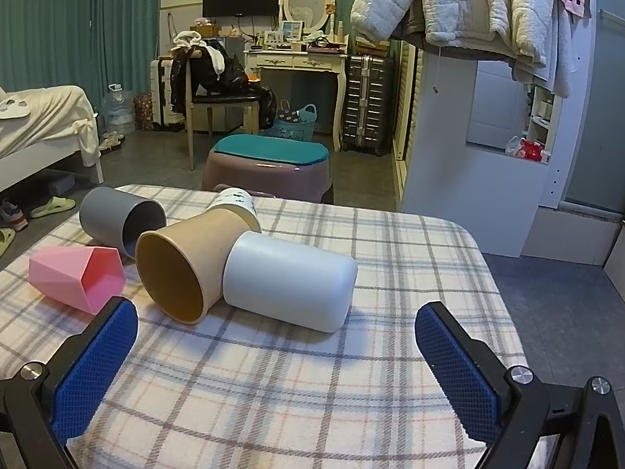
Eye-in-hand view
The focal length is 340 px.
Q: Poking the grey cup at (113, 215) so it drifts away from the white cup at (273, 277): right or left side, as the camera sees it?
A: left
B: right
A: B
Q: Turning the camera which way, left or right, would succeed in moving the brown paper cup at (203, 245) toward the centre of the frame?
A: right
B: left
A: B
Q: Looking from the camera, should the label 'the white cup at (273, 277) is on the right of the grey cup at (113, 215)' be rejected?
A: yes
B: no
A: B
